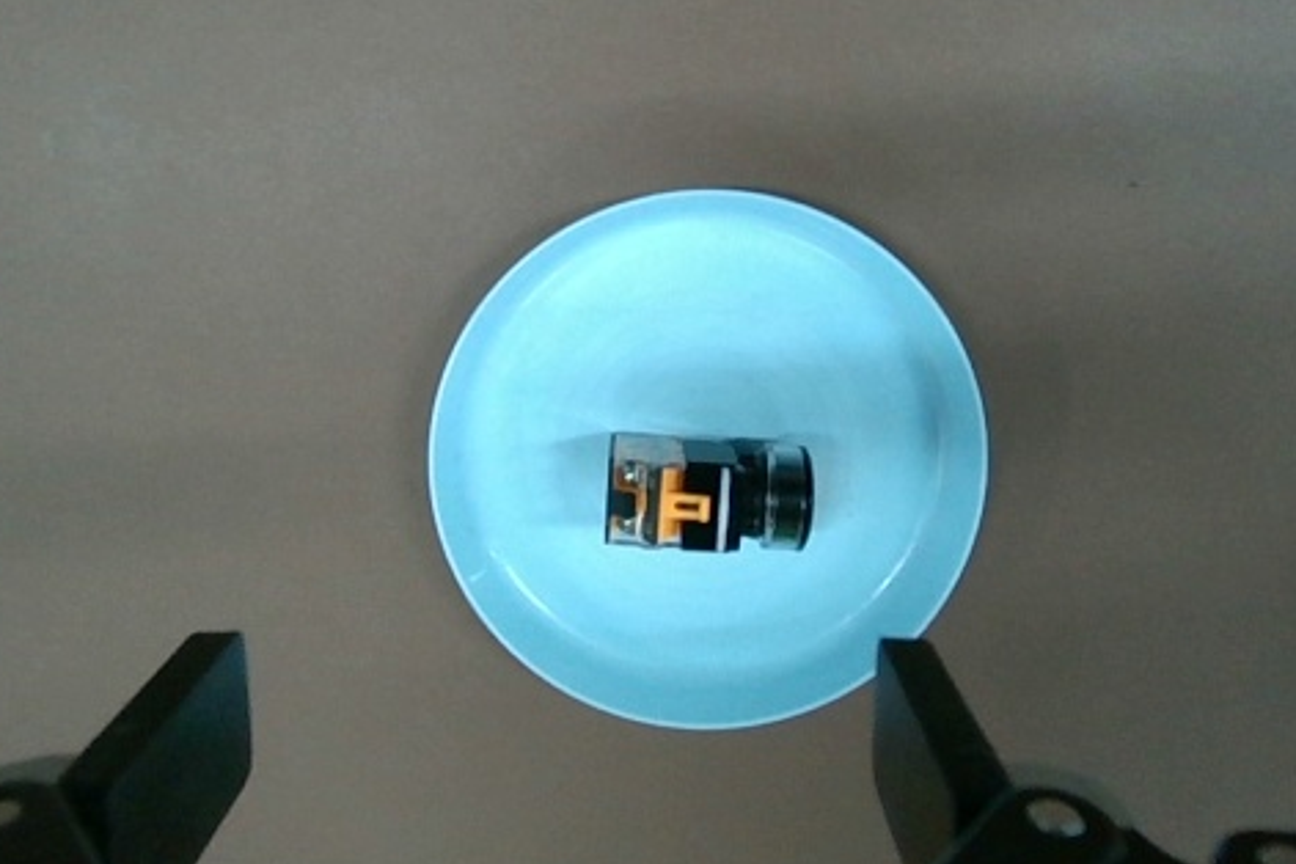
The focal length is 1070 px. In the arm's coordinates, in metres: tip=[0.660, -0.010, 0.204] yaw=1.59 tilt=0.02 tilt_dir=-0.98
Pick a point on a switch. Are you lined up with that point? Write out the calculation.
Switch: pixel (703, 499)
Going straight down, the gripper lands at: (608, 414)
Offset right in the picture ≈ 0.031 m
Offset up in the picture ≈ -0.021 m
Picture right, in the arm's axes = (cos(yaw), sin(yaw)) = (cos(1.59), sin(1.59)) = (-0.019, 1.000)
Picture up, in the arm's axes = (-sin(yaw), cos(yaw)) = (-1.000, -0.019)
Move = offset right × picture right + offset up × picture up = 0.031 × (-0.019, 1.000) + (-0.021) × (-1.000, -0.019) = (0.020, 0.031) m
Target = tip + move = (0.660, -0.010) + (0.020, 0.031) = (0.680, 0.021) m
Distance to move = √(0.020² + 0.031²) = 0.037 m
Lined up (within 0.02 m)? 0.037 ≥ 0.02, so no
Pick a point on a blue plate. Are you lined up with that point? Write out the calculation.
Blue plate: pixel (565, 339)
Going straight down, the gripper lands at: (608, 414)
Offset right in the picture ≈ -0.013 m
Offset up in the picture ≈ 0.026 m
Picture right, in the arm's axes = (cos(yaw), sin(yaw)) = (cos(1.59), sin(1.59)) = (-0.019, 1.000)
Picture up, in the arm's axes = (-sin(yaw), cos(yaw)) = (-1.000, -0.019)
Move = offset right × picture right + offset up × picture up = -0.013 × (-0.019, 1.000) + 0.026 × (-1.000, -0.019) = (-0.026, -0.013) m
Target = tip + move = (0.660, -0.010) + (-0.026, -0.013) = (0.634, -0.023) m
Distance to move = √((-0.026)² + (-0.013)²) = 0.029 m
Lined up (within 0.02 m)? 0.029 ≥ 0.02, so no
